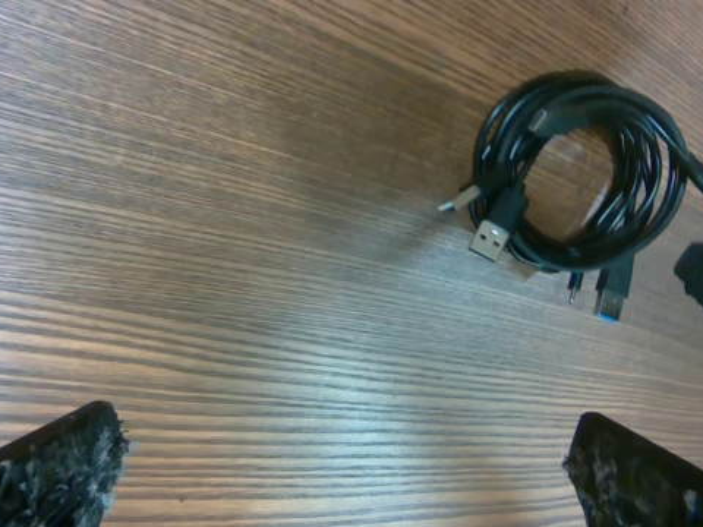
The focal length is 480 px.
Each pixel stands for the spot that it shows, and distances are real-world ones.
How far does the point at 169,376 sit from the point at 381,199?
11.6 centimetres

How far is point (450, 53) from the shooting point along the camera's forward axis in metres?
0.19

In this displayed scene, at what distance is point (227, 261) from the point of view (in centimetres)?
18.7

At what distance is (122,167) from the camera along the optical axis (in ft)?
0.53

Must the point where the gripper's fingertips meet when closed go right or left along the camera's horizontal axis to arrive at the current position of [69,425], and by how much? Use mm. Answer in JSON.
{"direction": "left", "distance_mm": 47}

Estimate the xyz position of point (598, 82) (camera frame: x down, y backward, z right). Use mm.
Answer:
(-78, -204, 107)

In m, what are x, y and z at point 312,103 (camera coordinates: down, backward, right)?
(-0.059, -0.176, -0.014)

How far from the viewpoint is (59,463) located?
0.08m

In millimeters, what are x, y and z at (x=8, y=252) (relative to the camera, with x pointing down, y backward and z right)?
(-4, -157, -114)

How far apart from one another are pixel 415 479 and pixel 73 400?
0.20 meters

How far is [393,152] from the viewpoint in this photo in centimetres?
19.6

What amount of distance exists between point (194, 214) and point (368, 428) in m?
0.15

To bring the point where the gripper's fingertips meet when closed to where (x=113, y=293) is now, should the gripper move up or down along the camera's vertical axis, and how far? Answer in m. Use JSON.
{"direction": "up", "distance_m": 0.023}

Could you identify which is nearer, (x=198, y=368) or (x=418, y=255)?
(x=198, y=368)

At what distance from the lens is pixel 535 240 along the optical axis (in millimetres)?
220

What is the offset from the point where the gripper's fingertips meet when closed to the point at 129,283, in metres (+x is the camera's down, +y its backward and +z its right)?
(-0.027, -0.081, -0.082)

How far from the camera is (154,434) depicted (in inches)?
8.09

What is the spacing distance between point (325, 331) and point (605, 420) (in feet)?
0.47

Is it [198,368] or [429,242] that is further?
[429,242]

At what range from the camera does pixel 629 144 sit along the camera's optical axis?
0.744 feet

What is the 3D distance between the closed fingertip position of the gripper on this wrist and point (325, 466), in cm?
17.6

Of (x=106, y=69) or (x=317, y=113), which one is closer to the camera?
(x=106, y=69)

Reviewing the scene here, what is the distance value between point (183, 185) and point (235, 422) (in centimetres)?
11.3

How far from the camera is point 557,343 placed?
28.8cm

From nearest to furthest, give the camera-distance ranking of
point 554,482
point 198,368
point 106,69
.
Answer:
1. point 106,69
2. point 198,368
3. point 554,482

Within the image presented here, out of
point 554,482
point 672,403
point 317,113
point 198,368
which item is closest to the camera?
point 317,113

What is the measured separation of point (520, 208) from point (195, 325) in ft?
0.46
